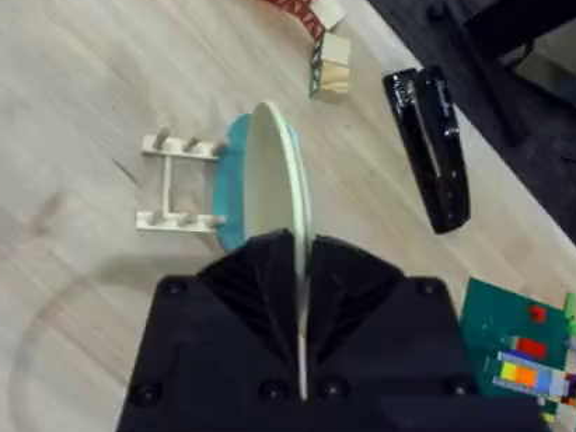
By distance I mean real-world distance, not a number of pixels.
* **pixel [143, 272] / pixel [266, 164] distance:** 0.269 m
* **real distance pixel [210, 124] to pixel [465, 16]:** 1.453 m
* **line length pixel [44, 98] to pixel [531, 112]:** 1.717 m
